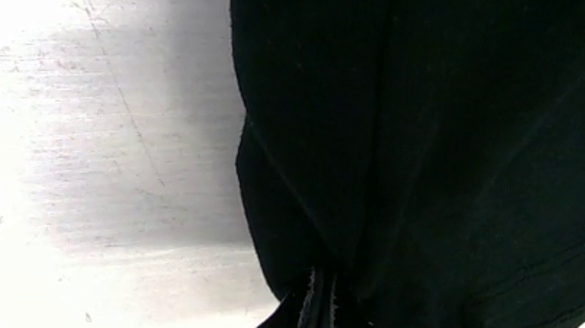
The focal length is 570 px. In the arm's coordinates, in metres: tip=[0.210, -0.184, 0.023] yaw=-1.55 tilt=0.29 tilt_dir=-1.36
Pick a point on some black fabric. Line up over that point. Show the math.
Black fabric: at (527, 79)
Spot straight below the gripper: (321, 254)
Error right in the picture ≈ 0.045 m
Error up in the picture ≈ 0.051 m
Picture right, in the arm's axes = (cos(yaw), sin(yaw)) = (cos(-1.55), sin(-1.55)) = (0.021, -1.000)
Picture up, in the arm's axes = (-sin(yaw), cos(yaw)) = (1.000, 0.021)
Move = error right * picture right + error up * picture up = 0.045 * (0.021, -1.000) + 0.051 * (1.000, 0.021) = (0.052, -0.044) m
Target = tip + move = (0.210, -0.184) + (0.052, -0.044) = (0.262, -0.228) m
Length of the move = sqrt(0.052^2 + (-0.044)^2) = 0.068 m
Lined up before the move (within 0.02 m)? 0.068 >= 0.02, so no
